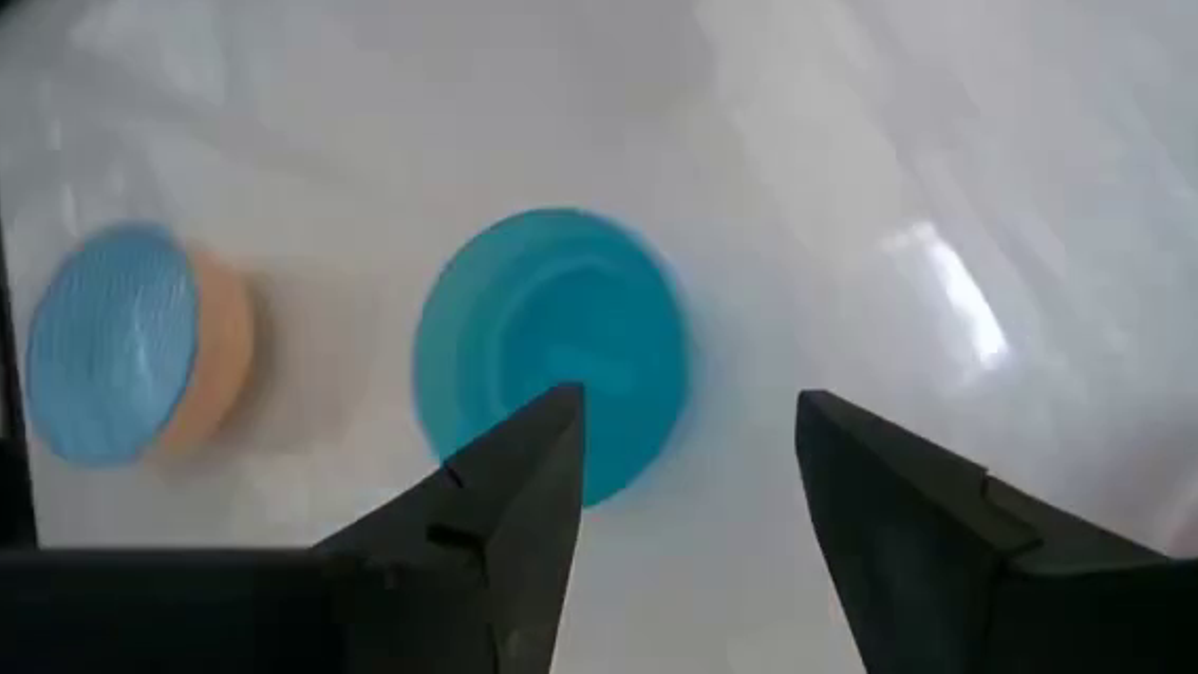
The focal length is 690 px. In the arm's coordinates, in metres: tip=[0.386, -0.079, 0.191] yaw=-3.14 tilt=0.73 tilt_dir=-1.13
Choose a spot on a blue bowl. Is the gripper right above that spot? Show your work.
Blue bowl: at (552, 311)
Spot straight below the gripper: (812, 461)
Offset right in the image ≈ -0.106 m
Offset up in the image ≈ 0.065 m
Image right, in the arm's axes = (cos(yaw), sin(yaw)) = (cos(-3.14), sin(-3.14)) = (-1.000, -0.002)
Image up, in the arm's axes = (-sin(yaw), cos(yaw)) = (0.002, -1.000)
Move = offset right × image right + offset up × image up = -0.106 × (-1.000, -0.002) + 0.065 × (0.002, -1.000) = (0.106, -0.065) m
Goal = tip + move = (0.386, -0.079) + (0.106, -0.065) = (0.492, -0.144) m
Length of the move = √(0.106² + (-0.065)²) = 0.124 m
Lined up (within 0.02 m)? 0.124 ≥ 0.02, so no
